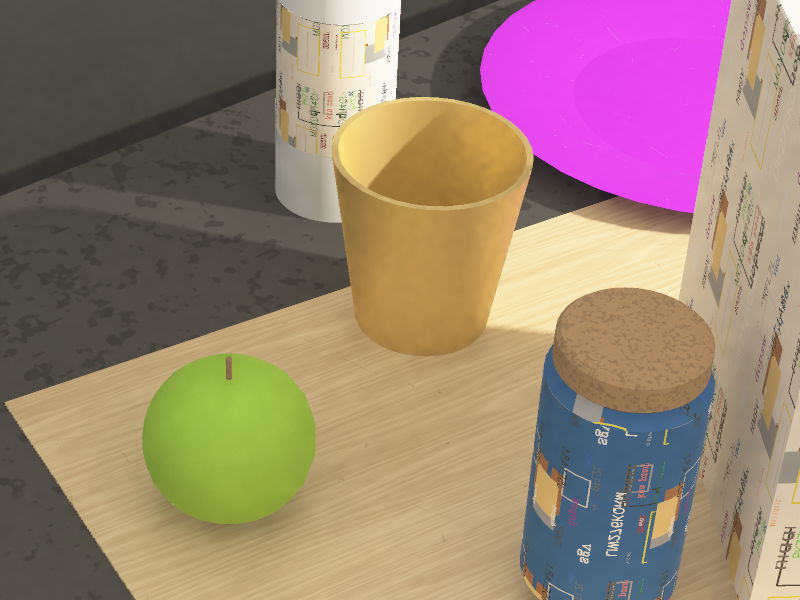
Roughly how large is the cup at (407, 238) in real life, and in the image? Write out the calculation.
Physical span ≈ 11.8 cm
Endpoints: (377, 343), (448, 99)
Span in pixels = √((448 − 377)² + (343 − 99)²) = 254 px
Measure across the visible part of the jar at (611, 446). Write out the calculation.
Physical span ≈ 6.2 cm
Endpoints: (535, 437), (700, 457)
Span in pixels = √((700 − 535)² + (457 − 437)²) = 166 px
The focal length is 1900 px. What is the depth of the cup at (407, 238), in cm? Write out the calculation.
Distance from the camera = focal length × physical span / span in pixels = 1900 × 11.8 / 254 = 88.3 cm
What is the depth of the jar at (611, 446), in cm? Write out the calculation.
Distance from the camera = focal length × physical span / span in pixels = 1900 × 6.2 / 166 = 71.0 cm
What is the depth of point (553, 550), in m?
0.738
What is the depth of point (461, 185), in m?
0.902
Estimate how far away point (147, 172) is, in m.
0.993
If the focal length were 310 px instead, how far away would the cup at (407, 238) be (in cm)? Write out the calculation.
Distance from the camera = focal length × physical span / span in pixels = 310 × 11.8 / 254 = 14.4 cm
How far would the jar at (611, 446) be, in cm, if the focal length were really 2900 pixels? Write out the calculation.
Distance from the camera = focal length × physical span / span in pixels = 2900 × 6.2 / 166 = 108.3 cm
